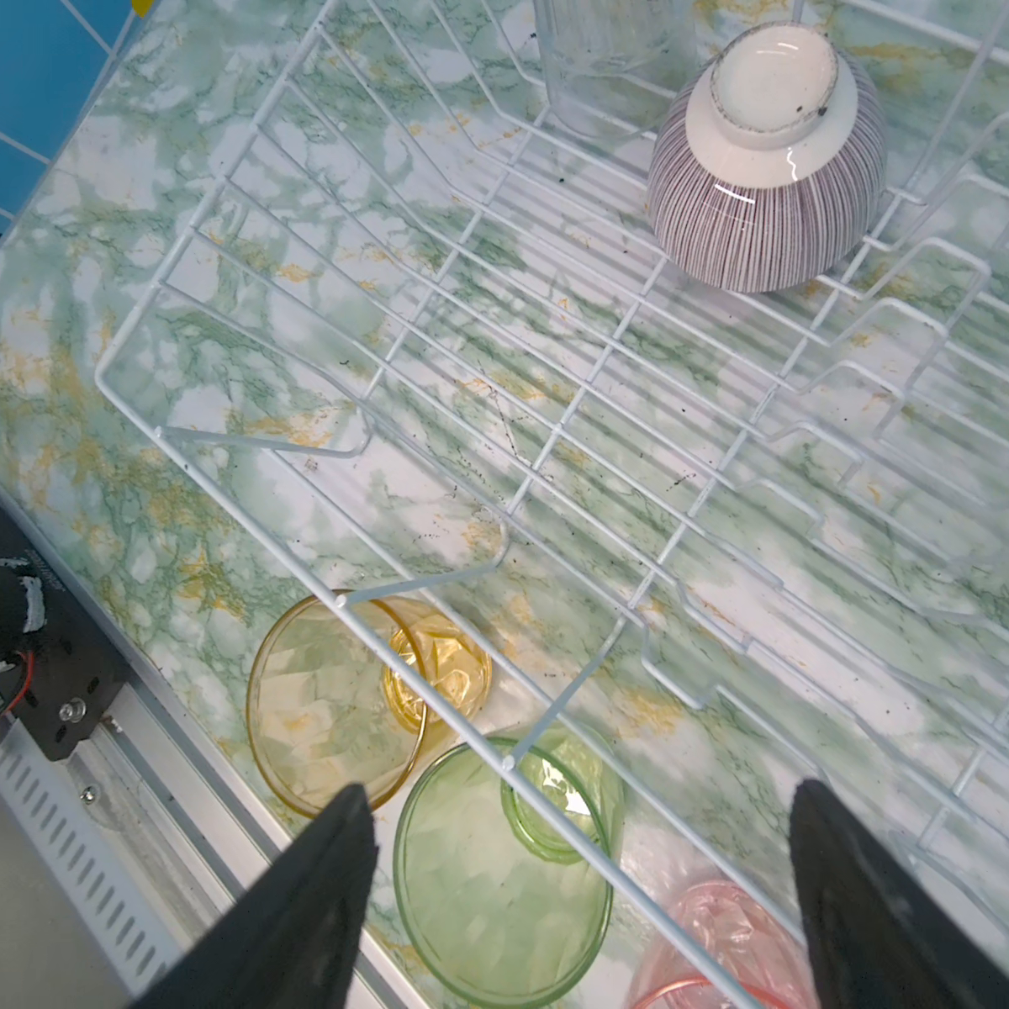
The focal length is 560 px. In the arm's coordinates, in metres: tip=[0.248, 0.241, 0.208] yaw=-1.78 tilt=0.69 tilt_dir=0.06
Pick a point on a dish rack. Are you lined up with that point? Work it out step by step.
Dish rack: pixel (929, 509)
Spot straight below the gripper: (658, 677)
Gap right in the image ≈ 0.129 m
Gap up in the image ≈ 0.073 m
Image right, in the arm's axes = (cos(yaw), sin(yaw)) = (cos(-1.78), sin(-1.78)) = (-0.208, -0.978)
Image up, in the arm's axes = (-sin(yaw), cos(yaw)) = (0.978, -0.208)
Move = gap right · image right + gap up · image up = 0.129 · (-0.208, -0.978) + 0.073 · (0.978, -0.208) = (0.045, -0.141) m
Goal = tip + move = (0.248, 0.241) + (0.045, -0.141) = (0.293, 0.100) m
Length of the move = √(0.045² + (-0.141)²) = 0.148 m
Lined up (within 0.02 m)? 0.148 ≥ 0.02, so no
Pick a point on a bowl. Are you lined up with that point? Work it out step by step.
Bowl: pixel (772, 138)
Spot straight below the gripper: (658, 677)
Gap right in the image ≈ 0.058 m
Gap up in the image ≈ 0.205 m
Image right, in the arm's axes = (cos(yaw), sin(yaw)) = (cos(-1.78), sin(-1.78)) = (-0.208, -0.978)
Image up, in the arm's axes = (-sin(yaw), cos(yaw)) = (0.978, -0.208)
Move = gap right · image right + gap up · image up = 0.058 · (-0.208, -0.978) + 0.205 · (0.978, -0.208) = (0.188, -0.099) m
Goal = tip + move = (0.248, 0.241) + (0.188, -0.099) = (0.436, 0.142) m
Length of the move = √(0.188² + (-0.099)²) = 0.212 m
Lined up (within 0.02 m)? 0.212 ≥ 0.02, so no
